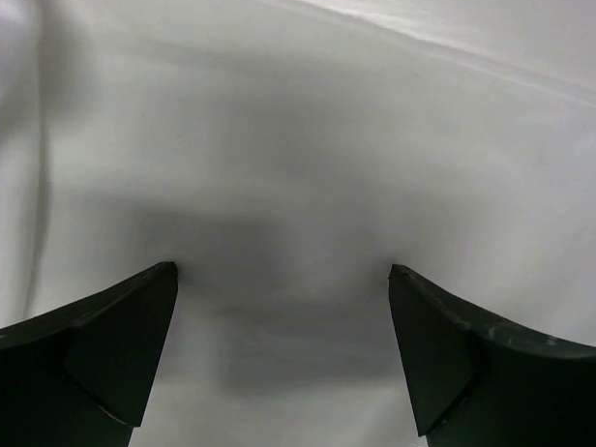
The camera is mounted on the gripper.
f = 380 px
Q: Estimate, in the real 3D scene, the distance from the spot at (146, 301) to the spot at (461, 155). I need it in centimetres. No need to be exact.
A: 12 cm
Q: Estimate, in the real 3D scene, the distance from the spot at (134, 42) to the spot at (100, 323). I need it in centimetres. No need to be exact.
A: 9 cm
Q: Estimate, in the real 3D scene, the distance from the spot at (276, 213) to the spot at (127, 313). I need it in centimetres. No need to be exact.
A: 6 cm
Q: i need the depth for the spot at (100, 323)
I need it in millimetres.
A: The camera is 92 mm from the spot at (100, 323).
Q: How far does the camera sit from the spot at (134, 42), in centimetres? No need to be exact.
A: About 12 cm.
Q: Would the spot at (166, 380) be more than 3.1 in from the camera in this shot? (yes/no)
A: yes
